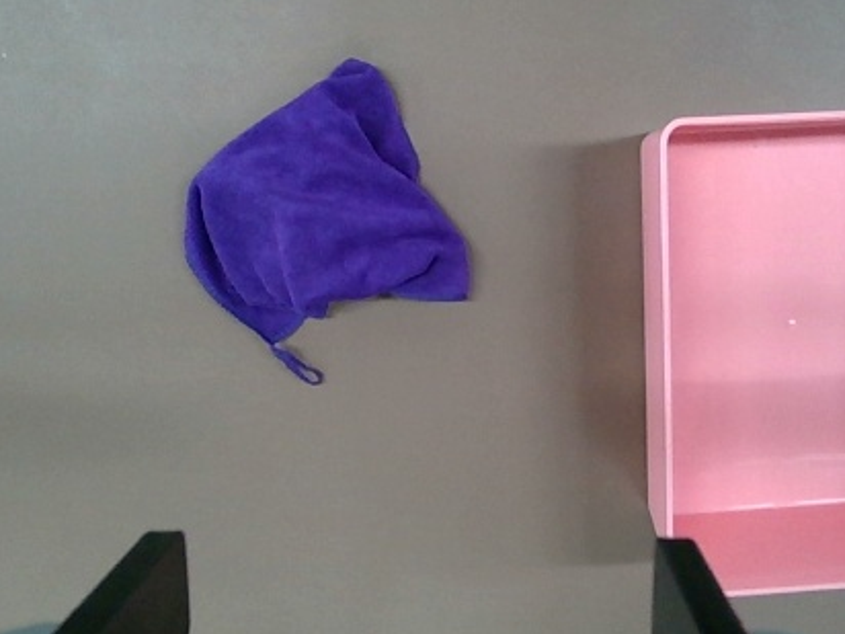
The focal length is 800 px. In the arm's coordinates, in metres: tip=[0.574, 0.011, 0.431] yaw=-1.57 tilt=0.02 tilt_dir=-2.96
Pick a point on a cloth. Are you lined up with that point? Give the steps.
Cloth: pixel (323, 210)
Where the gripper would land: (458, 265)
Error right in the picture ~ -0.095 m
Error up in the picture ~ 0.042 m
Picture right, in the arm's axes = (cos(yaw), sin(yaw)) = (cos(-1.57), sin(-1.57)) = (0.001, -1.000)
Picture up, in the arm's axes = (-sin(yaw), cos(yaw)) = (1.000, 0.001)
Move = error right * picture right + error up * picture up = -0.095 * (0.001, -1.000) + 0.042 * (1.000, 0.001) = (0.042, 0.095) m
New position = tip + move = (0.574, 0.011) + (0.042, 0.095) = (0.616, 0.106) m
Distance to move = sqrt(0.042**2 + 0.095**2) = 0.104 m
Lined up (within 0.02 m)? 0.104 >= 0.02, so no
